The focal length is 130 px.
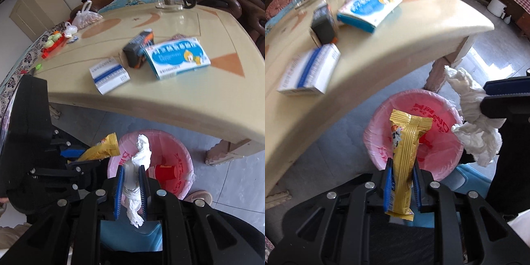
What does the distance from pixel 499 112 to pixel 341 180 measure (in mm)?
655

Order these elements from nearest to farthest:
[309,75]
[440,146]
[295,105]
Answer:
[309,75], [295,105], [440,146]

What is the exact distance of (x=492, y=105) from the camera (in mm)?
73

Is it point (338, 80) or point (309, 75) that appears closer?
point (309, 75)

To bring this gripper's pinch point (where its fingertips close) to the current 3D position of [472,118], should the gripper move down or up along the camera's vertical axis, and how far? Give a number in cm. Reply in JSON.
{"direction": "up", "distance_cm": 4.6}

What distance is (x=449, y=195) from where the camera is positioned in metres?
0.07

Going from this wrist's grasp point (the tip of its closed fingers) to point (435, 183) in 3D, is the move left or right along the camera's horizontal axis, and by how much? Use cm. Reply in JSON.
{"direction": "right", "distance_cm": 2.0}

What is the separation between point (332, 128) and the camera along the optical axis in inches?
22.87

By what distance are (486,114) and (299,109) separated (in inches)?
7.42

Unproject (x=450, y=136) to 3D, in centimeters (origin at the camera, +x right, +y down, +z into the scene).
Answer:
(17.2, 1.2, 38.1)

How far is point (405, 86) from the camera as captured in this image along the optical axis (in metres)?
0.59

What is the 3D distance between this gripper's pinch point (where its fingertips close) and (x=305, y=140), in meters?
0.14

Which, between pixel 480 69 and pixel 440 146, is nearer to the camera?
pixel 440 146

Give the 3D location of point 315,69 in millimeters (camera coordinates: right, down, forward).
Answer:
(-77, -58, 88)

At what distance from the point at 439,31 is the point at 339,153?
2.003ft

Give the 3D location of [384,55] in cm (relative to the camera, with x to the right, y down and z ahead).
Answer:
(-1.5, -8.5, 12.0)

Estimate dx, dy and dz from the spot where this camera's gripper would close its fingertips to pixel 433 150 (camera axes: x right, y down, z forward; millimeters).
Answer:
(138, 41, 347)

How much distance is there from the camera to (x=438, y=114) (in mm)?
393

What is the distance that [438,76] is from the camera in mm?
437

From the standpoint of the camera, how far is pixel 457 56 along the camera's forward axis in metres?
0.28

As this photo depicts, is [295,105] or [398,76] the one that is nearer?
[295,105]

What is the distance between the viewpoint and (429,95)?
0.32 meters

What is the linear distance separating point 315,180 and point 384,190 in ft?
2.29

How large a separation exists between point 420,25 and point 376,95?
49.0cm

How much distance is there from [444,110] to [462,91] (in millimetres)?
265

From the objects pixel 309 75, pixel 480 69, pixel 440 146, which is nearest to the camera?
pixel 309 75

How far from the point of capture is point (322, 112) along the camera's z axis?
0.13m
